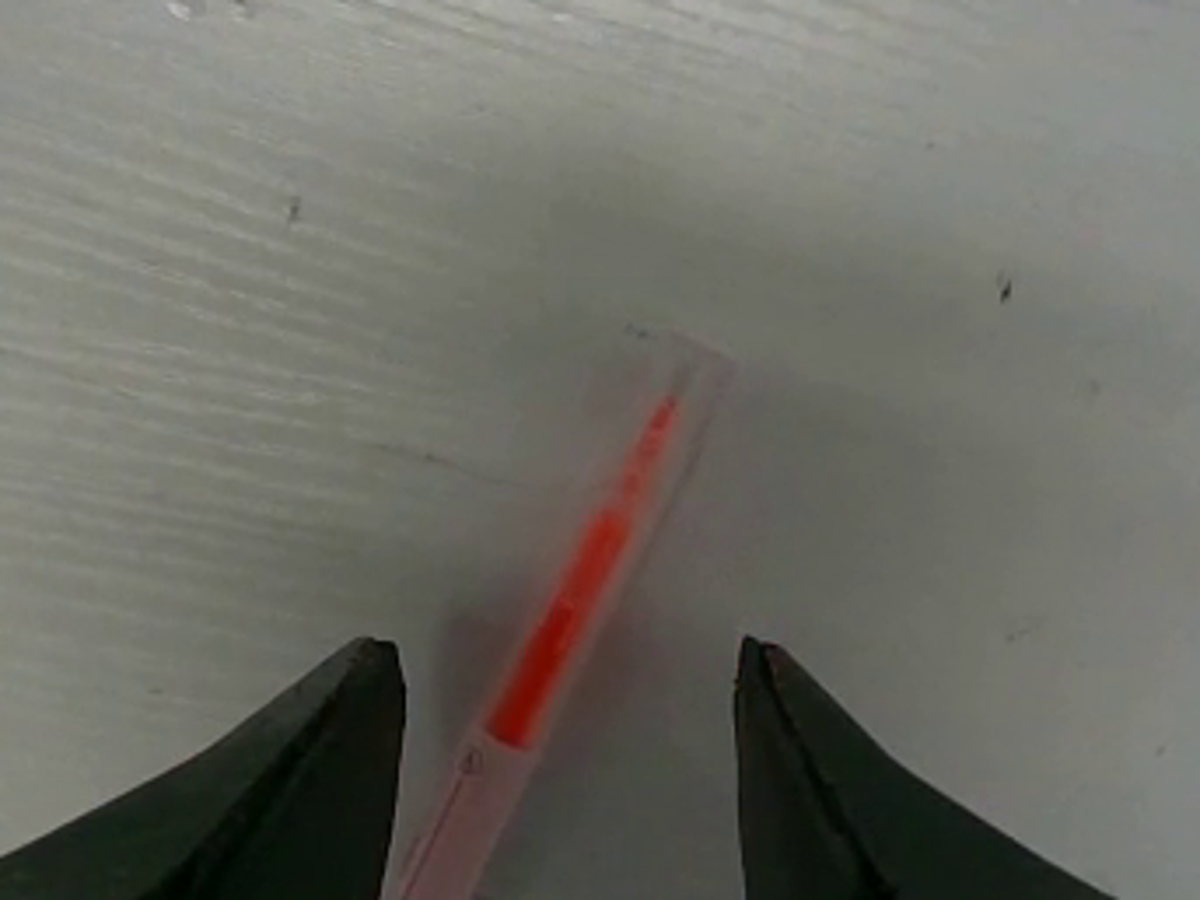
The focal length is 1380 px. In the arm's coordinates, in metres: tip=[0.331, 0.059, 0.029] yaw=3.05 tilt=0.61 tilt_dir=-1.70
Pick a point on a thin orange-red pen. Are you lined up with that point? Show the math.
Thin orange-red pen: at (554, 642)
Spot straight below the gripper: (568, 609)
Gap right in the image ≈ -0.002 m
Gap up in the image ≈ -0.004 m
Image right, in the arm's axes = (cos(yaw), sin(yaw)) = (cos(3.05), sin(3.05)) = (-0.996, 0.091)
Image up, in the arm's axes = (-sin(yaw), cos(yaw)) = (-0.091, -0.996)
Move = gap right * image right + gap up * image up = -0.002 * (-0.996, 0.091) + (-0.004) * (-0.091, -0.996) = (0.002, 0.004) m
Goal = tip + move = (0.331, 0.059) + (0.002, 0.004) = (0.333, 0.063) m
Distance to move = sqrt(0.002^2 + 0.004^2) = 0.004 m
Lined up (within 0.02 m)? 0.004 < 0.02, so yes
